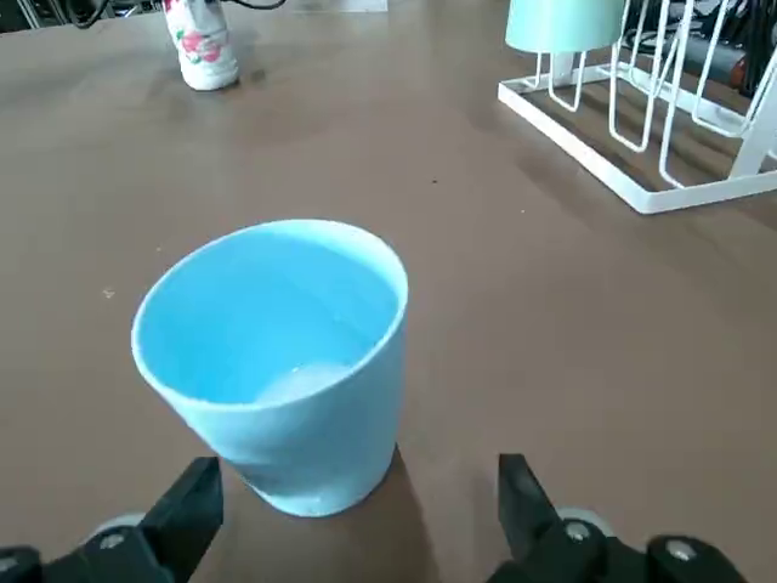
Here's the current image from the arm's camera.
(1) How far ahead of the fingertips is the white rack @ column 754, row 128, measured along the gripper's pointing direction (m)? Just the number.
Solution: 0.131
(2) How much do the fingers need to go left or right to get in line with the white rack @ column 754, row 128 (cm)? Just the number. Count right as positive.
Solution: 21.8
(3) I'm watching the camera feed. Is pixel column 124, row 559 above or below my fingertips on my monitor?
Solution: below
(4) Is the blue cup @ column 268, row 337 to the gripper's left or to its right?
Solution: left
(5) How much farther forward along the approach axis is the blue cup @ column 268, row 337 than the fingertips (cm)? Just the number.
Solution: 2.5
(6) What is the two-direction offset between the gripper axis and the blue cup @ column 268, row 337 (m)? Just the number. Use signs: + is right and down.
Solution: (-0.037, -0.036)
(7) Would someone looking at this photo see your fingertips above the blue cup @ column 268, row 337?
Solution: no
